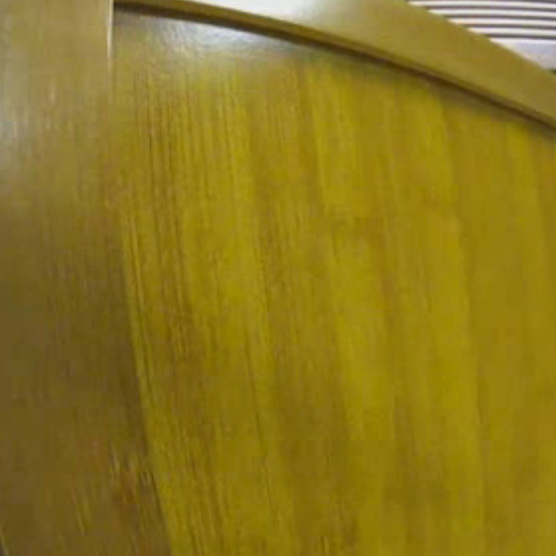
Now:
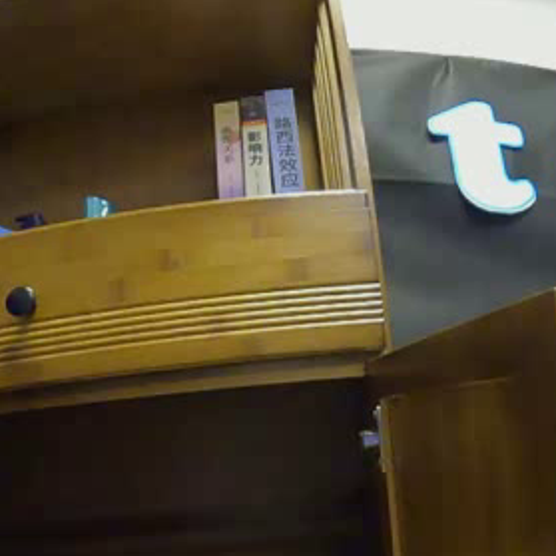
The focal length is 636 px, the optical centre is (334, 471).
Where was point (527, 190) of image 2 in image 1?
out of view
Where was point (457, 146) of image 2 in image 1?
out of view
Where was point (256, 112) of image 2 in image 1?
out of view
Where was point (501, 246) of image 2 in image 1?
out of view
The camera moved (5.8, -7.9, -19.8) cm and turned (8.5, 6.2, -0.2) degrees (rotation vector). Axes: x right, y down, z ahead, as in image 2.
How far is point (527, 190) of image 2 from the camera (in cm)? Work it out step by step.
In image 1: out of view, so can't triangulate
Depth ~ 107.7 cm
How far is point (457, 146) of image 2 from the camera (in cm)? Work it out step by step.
In image 1: out of view, so can't triangulate
Depth ~ 104.5 cm
